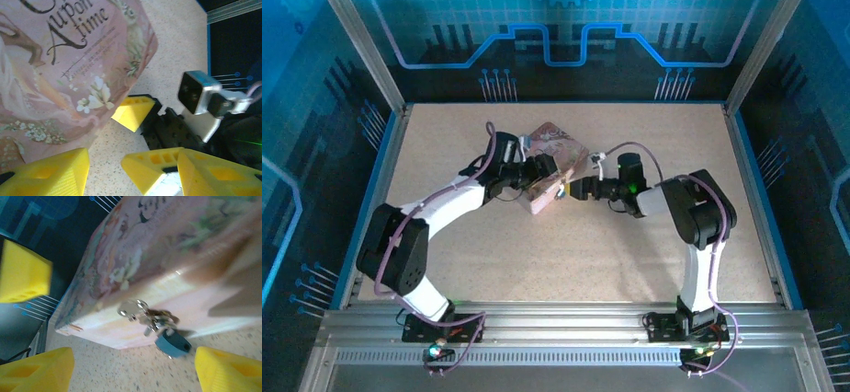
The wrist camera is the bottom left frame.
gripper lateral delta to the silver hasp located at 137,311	right 0.002 metres
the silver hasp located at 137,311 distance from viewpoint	0.099 metres
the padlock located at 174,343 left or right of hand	right
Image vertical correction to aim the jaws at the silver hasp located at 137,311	up
